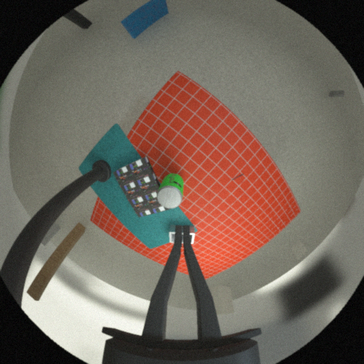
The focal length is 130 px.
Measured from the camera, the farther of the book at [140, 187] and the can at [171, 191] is the book.
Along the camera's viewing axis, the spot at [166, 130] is 38.1 centimeters out.
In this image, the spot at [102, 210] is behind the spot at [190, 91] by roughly 19.9 centimeters.
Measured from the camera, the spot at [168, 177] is 39.6 centimeters away.
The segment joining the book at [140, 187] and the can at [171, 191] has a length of 15.2 centimeters.
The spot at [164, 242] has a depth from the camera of 57.9 centimeters.
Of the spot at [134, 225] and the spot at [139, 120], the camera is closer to the spot at [139, 120].
